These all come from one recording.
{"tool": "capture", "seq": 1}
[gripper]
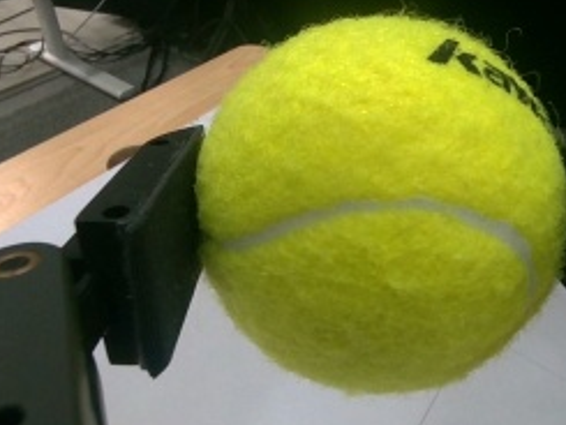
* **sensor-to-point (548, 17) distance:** 895 mm.
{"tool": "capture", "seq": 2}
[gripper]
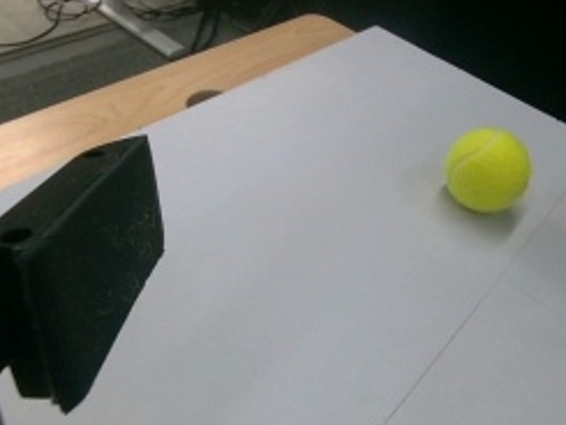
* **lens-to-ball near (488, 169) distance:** 356 mm.
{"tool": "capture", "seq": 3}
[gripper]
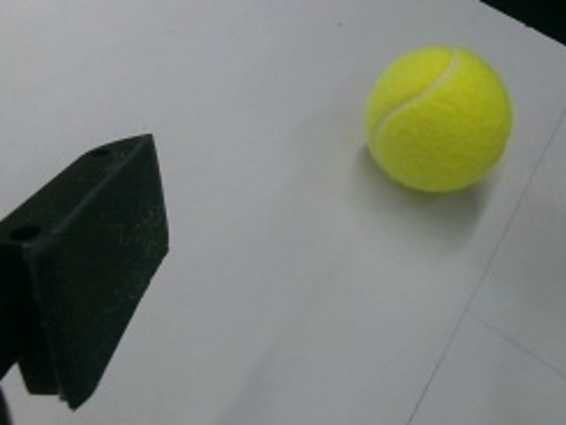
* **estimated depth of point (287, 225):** 224 mm.
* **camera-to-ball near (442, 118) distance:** 196 mm.
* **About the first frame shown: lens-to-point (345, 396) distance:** 281 mm.
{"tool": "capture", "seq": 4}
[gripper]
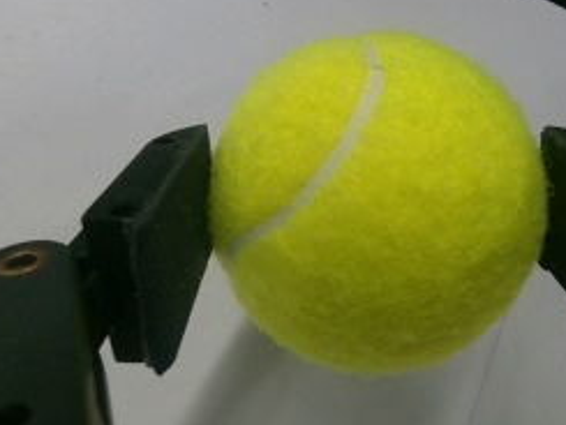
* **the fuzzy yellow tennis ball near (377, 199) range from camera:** 81 mm.
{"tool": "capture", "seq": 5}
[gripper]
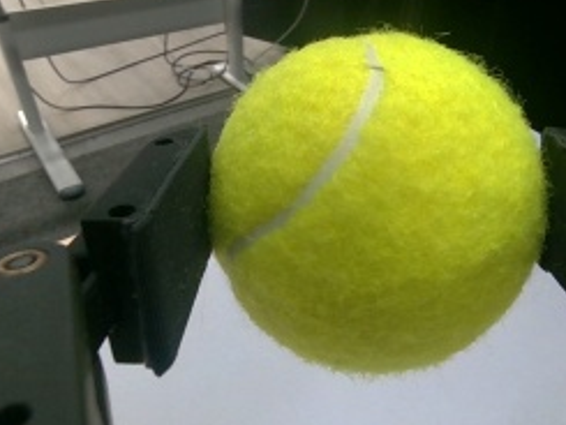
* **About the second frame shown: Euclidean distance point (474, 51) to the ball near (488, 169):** 967 mm.
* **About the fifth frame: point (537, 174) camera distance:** 92 mm.
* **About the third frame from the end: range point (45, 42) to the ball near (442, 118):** 205 mm.
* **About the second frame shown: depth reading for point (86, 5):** 2017 mm.
